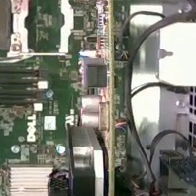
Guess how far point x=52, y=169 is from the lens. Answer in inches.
About 14.8 inches
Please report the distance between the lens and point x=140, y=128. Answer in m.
About 0.400 metres
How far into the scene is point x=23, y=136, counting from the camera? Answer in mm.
About 375 millimetres
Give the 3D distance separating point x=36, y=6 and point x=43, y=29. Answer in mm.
About 23 millimetres
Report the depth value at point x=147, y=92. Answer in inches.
About 15.7 inches
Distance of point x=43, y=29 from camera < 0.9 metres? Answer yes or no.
Yes
